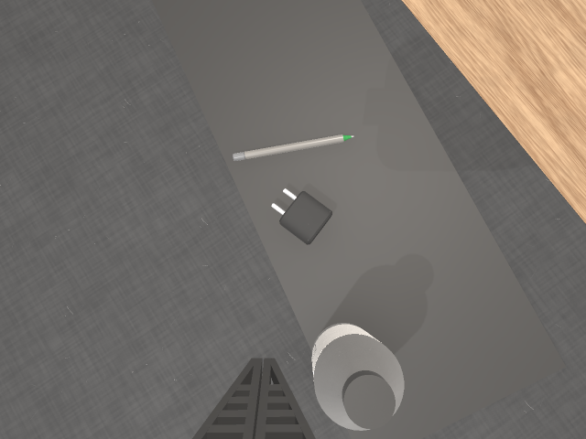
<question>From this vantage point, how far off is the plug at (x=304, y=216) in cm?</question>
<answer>38.8 centimetres</answer>
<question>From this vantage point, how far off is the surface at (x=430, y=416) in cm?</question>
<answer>37.8 centimetres</answer>
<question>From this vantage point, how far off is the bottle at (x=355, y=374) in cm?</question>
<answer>24.6 centimetres</answer>
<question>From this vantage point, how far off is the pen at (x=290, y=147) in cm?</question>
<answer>41.7 centimetres</answer>
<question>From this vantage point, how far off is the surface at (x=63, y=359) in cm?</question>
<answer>39.9 centimetres</answer>
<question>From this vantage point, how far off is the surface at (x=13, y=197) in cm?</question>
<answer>42.8 centimetres</answer>
